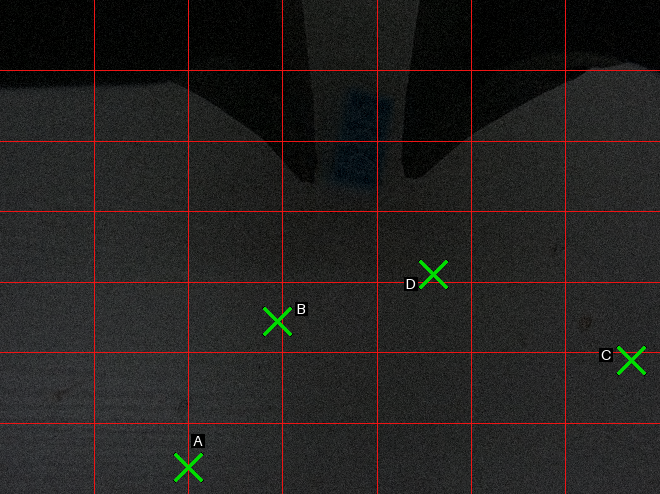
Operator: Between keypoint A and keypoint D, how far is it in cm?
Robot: 9.1
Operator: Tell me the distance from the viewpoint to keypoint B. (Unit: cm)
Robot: 14.6
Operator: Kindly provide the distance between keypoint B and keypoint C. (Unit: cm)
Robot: 12.0
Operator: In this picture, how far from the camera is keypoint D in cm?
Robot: 15.6
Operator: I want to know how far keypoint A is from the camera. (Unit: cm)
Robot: 13.8
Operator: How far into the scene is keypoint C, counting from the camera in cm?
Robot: 16.4
